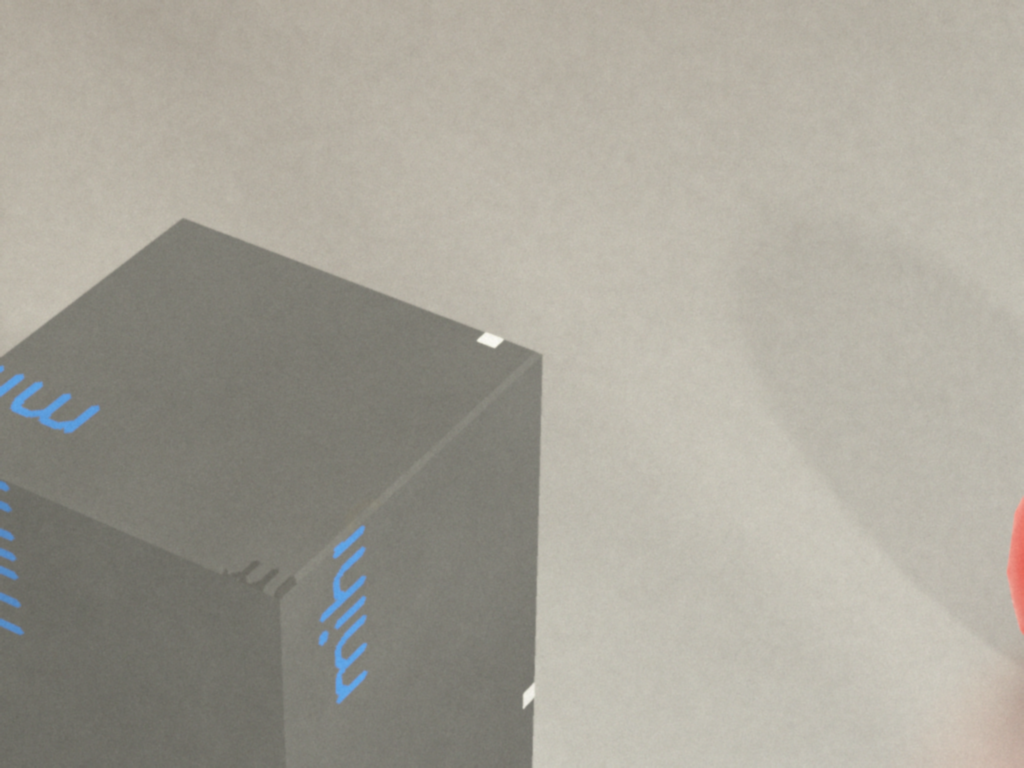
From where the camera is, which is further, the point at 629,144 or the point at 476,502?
the point at 629,144

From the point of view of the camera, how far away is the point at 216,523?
0.463m

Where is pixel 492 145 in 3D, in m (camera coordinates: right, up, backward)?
(-0.005, 0.067, -0.913)

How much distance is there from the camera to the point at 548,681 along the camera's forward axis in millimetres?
732

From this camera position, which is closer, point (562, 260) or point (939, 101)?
point (562, 260)

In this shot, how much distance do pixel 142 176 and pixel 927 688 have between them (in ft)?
0.937

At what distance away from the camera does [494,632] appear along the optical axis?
20.38 inches

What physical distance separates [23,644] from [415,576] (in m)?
0.060

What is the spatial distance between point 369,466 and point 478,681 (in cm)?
5.9

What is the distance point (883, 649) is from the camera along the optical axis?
742 mm

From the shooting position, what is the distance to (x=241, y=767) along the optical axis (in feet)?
1.561

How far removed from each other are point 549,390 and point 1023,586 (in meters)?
0.159

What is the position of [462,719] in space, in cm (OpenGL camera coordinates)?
(-0.8, -5.3, -51.8)

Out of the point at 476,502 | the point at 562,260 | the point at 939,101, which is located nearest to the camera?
the point at 476,502

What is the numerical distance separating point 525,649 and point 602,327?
0.318m

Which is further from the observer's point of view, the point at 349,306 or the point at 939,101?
the point at 939,101

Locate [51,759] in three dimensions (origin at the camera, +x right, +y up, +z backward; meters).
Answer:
(-0.071, -0.058, -0.501)

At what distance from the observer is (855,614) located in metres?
0.752

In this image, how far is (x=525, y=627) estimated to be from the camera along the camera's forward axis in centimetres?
52.8

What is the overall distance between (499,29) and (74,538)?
515mm

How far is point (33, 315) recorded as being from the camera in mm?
843

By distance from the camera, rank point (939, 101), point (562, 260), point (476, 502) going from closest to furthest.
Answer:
point (476, 502)
point (562, 260)
point (939, 101)

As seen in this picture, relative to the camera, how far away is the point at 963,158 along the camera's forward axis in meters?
0.911
